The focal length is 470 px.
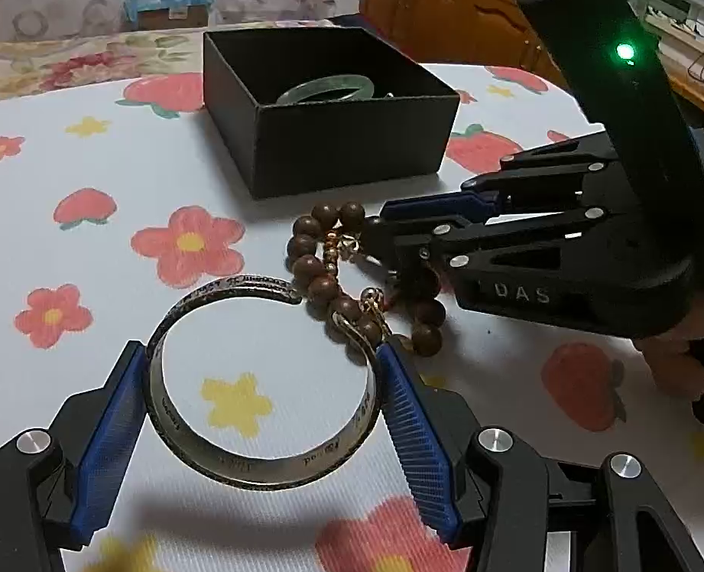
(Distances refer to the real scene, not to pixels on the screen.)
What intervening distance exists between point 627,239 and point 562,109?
379 millimetres

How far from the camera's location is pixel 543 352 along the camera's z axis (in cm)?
21.3

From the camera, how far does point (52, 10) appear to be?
4.702ft

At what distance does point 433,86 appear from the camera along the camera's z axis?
27.8 centimetres

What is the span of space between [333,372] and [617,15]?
6.19 inches

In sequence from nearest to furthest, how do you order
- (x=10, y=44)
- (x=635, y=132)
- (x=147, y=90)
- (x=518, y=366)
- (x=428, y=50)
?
(x=635, y=132) → (x=518, y=366) → (x=147, y=90) → (x=10, y=44) → (x=428, y=50)

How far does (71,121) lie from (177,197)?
0.128 meters

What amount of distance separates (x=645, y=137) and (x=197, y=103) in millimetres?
304

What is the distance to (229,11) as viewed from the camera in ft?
6.031

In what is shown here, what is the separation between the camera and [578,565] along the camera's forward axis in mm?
66

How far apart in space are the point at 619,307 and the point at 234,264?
0.537ft

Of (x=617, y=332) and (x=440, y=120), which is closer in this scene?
(x=617, y=332)

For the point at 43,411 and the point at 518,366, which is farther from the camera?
the point at 518,366

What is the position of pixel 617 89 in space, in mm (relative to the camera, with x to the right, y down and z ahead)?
(73, -48, 103)

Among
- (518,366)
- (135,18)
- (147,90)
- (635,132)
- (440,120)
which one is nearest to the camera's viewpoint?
(635,132)

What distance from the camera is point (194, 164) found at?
264 mm

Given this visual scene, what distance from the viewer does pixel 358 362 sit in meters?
0.192

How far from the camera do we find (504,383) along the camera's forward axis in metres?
0.197

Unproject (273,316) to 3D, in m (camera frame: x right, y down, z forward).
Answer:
(-0.033, 0.013, 0.200)

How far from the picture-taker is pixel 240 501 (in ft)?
0.470

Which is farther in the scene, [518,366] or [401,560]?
[518,366]

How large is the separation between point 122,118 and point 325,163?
0.527 ft

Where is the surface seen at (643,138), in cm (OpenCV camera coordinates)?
(8.2, -3.6, 10.7)
